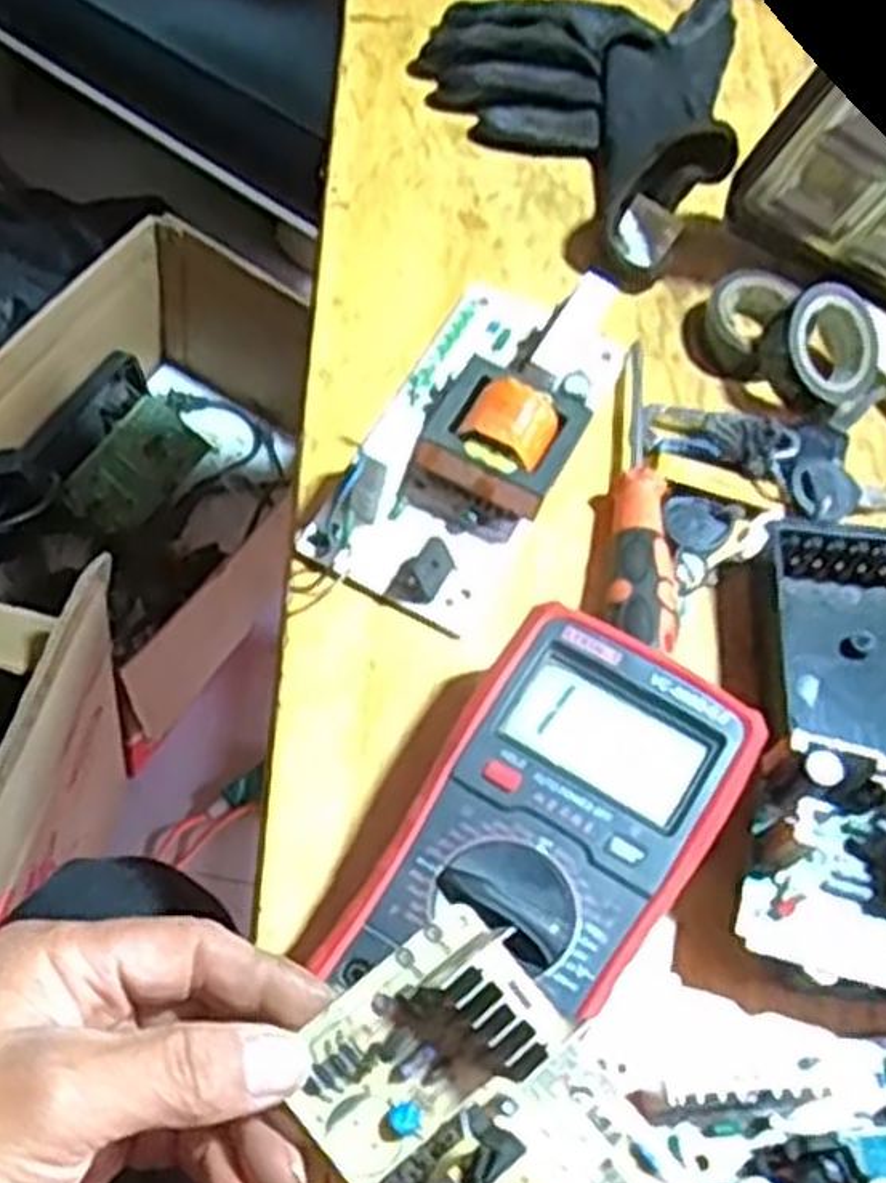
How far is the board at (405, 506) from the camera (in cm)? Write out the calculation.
Endpoints: (593, 274), (400, 607)
Real size ~ 15.6 cm
Size in the image = sqrt((593 - 400)**2 + (607 - 274)**2) = 385 px
Focal length ~ 1190 px
Depth = focal length * real size / size in the image = 1190 * 15.6 / 385 = 48.2 cm
